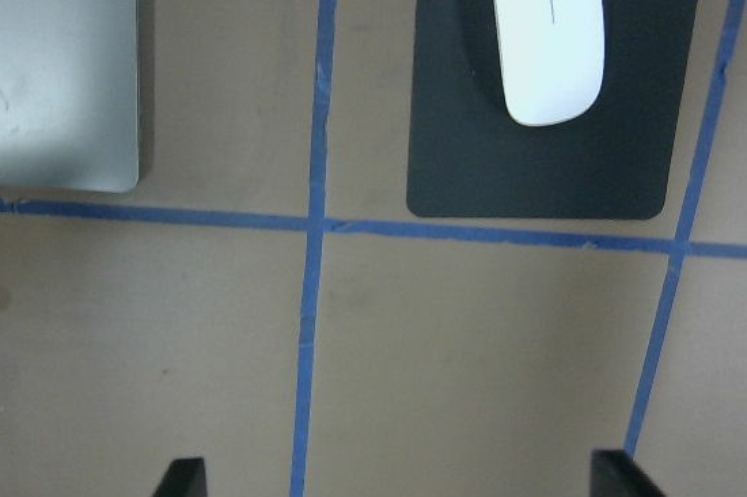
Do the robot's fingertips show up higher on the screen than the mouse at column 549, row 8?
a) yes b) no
b
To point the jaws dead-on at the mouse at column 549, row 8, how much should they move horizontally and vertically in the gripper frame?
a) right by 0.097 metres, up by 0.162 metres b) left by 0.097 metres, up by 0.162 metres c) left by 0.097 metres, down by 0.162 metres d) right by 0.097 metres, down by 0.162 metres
a
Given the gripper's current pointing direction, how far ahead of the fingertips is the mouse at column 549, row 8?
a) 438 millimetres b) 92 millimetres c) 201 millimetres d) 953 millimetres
c
